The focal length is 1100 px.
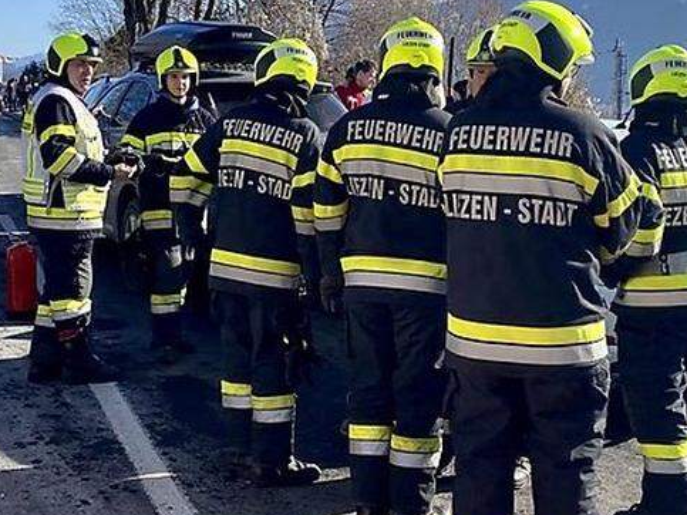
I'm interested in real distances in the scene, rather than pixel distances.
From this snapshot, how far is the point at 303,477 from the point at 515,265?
1.77 metres

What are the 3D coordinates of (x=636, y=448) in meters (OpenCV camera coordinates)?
(1.43, 0.93, 5.44)

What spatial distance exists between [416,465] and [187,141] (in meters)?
3.29

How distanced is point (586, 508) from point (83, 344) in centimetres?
356

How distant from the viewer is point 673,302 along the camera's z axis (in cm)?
436

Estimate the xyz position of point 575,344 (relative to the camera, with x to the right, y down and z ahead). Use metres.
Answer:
(0.73, 0.27, 3.49)

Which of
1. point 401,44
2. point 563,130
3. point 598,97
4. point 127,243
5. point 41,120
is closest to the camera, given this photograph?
point 563,130

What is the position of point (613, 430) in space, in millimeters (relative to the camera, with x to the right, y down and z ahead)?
(1353, 861, 5588)

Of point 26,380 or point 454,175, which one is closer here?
point 454,175

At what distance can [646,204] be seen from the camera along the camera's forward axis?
384 centimetres

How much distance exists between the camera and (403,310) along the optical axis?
13.9ft

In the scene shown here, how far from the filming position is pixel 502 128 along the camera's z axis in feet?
11.7

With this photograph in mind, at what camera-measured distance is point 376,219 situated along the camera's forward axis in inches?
167

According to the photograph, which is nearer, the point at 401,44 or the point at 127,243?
the point at 401,44

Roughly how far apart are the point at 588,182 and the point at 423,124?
90 centimetres

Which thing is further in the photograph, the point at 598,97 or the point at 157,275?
the point at 598,97

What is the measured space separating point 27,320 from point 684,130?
4.75 metres

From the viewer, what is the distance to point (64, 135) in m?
6.00

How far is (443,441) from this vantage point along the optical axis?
516 cm

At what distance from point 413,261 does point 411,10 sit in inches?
1279

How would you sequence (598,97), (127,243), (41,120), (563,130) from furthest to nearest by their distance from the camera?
(598,97), (127,243), (41,120), (563,130)

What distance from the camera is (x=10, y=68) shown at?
62.8 meters

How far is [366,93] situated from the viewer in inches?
368
